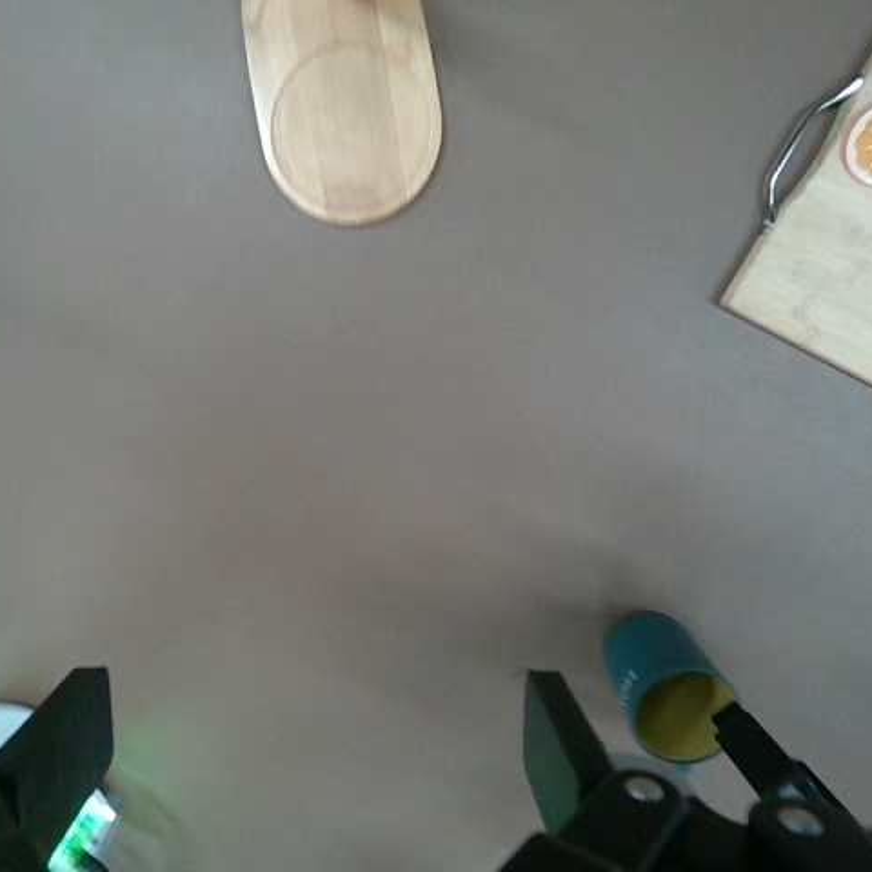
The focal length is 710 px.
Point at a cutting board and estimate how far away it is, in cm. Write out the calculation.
Position in the image: (342, 71)
Edges: (256, 118), (438, 95)
Span in pixels = √((438 − 256)² + (118 − 95)²) = 183 px
Physical span ≈ 13.7 cm
Distance from the camera = focal length × physical span ÷ span in pixels = 710 × 13.7 ÷ 183 = 53.2 cm
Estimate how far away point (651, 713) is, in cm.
54.4
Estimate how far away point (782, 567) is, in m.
0.587
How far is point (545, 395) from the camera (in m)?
0.570
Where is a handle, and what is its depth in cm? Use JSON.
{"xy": [774, 200], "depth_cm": 51.6}
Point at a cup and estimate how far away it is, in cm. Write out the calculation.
Position in the image: (669, 685)
Edges: (629, 719), (706, 656)
Span in pixels = √((706 − 629)² + (719 − 656)²) = 99 px
Physical span ≈ 7.5 cm
Distance from the camera = focal length × physical span ÷ span in pixels = 710 × 7.5 ÷ 99 = 53.8 cm
